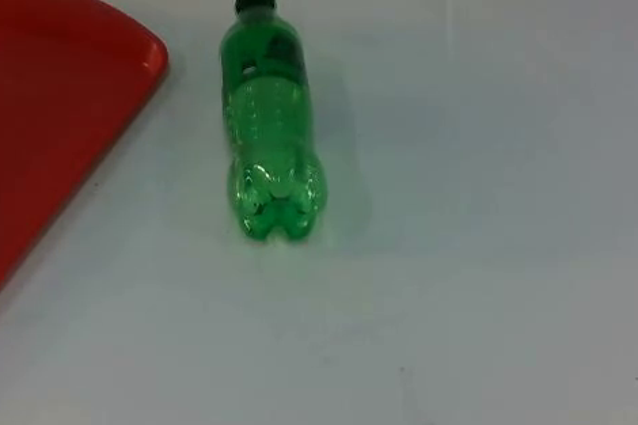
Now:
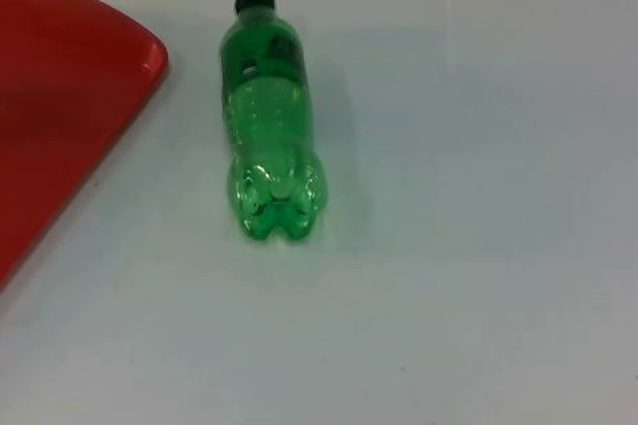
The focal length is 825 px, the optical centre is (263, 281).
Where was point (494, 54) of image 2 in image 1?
[495, 55]
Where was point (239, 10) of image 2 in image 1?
[239, 10]
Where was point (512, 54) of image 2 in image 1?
[513, 55]
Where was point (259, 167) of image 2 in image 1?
[259, 167]
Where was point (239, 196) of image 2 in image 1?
[239, 196]
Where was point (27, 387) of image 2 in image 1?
[25, 388]
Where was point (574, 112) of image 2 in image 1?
[576, 112]
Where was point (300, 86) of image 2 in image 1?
[300, 86]
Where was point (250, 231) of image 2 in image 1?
[250, 231]
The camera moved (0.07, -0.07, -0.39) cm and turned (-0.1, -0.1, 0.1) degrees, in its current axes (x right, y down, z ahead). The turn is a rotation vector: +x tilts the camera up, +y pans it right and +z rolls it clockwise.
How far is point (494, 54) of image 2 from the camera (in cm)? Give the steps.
Same point in image 1: (495, 55)
Lens distortion: small
Without the rotation = (495, 55) rotated by (0.1, 0.1, -0.1) degrees = (496, 53)
Disparity in x = 496 − 494 = 2 px, too small to triangulate
Depth ≈ 62.7 cm
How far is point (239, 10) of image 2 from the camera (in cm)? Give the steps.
Same point in image 1: (239, 10)
Lens distortion: small
Without the rotation = (239, 10) rotated by (0.1, 0.1, -0.1) degrees = (240, 8)
Disparity in y = 8 − 10 = -2 px, too small to triangulate
Depth ≈ 61.9 cm
